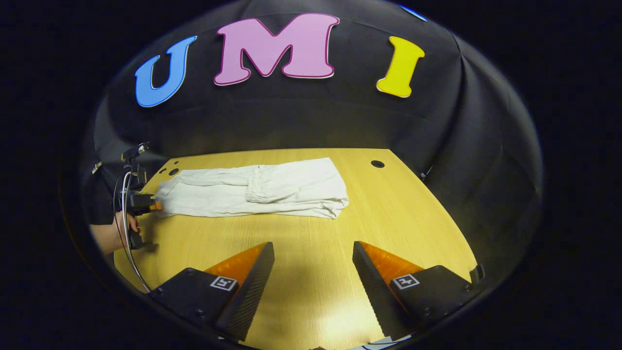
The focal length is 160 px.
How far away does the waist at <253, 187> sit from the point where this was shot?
42.1cm
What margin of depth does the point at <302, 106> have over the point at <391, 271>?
37.8cm
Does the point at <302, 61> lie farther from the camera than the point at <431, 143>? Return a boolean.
false
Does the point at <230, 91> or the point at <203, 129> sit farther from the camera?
the point at <203, 129>
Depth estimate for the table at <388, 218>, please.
36.9cm
